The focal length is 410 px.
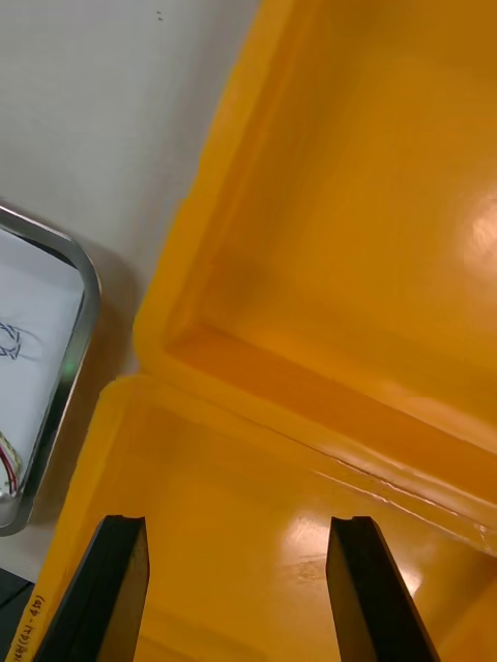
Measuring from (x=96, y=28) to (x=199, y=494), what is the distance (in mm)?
328

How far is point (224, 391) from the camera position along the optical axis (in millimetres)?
228

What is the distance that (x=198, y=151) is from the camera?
256 mm

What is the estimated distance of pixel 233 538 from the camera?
334mm

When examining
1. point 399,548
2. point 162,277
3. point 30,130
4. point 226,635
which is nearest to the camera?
point 162,277

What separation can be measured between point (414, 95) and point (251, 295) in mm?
152

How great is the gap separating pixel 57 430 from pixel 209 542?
155mm

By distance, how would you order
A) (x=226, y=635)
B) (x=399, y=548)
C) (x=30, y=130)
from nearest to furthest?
(x=30, y=130) < (x=399, y=548) < (x=226, y=635)

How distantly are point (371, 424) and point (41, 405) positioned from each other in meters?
0.246

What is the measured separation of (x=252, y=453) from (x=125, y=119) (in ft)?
0.810

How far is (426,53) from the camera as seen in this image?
0.227m

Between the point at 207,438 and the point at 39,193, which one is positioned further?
the point at 207,438

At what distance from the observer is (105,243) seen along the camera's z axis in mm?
280

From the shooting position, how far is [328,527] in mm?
321

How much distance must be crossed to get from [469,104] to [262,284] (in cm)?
15.9

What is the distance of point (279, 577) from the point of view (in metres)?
0.340

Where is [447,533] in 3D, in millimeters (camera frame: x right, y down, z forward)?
(123, 120, 239)

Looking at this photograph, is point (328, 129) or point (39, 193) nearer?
point (328, 129)

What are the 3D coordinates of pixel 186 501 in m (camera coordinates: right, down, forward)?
(-0.043, 0.138, 0.329)

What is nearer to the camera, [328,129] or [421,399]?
[328,129]

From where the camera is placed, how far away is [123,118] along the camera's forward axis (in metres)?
0.255

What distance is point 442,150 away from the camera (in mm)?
239

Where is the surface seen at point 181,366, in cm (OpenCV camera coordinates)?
(-3.2, 2.0, 22.6)
